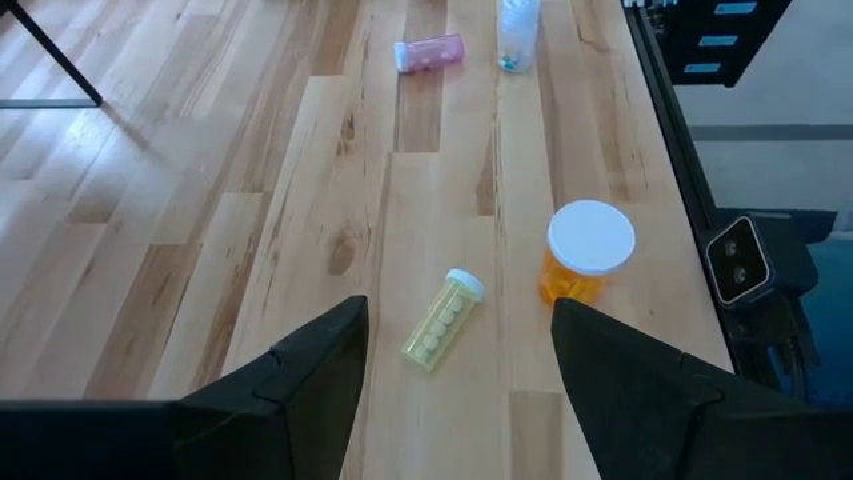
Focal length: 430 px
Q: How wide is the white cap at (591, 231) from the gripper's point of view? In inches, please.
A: 1.8 in
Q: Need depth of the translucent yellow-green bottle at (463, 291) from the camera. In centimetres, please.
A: 29.2 cm
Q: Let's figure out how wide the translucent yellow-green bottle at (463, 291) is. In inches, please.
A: 0.9 in
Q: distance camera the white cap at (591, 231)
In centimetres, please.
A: 23.4 cm
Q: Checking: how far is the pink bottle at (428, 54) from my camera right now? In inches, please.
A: 15.9 in
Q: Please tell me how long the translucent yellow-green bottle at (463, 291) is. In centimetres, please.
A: 6.5 cm
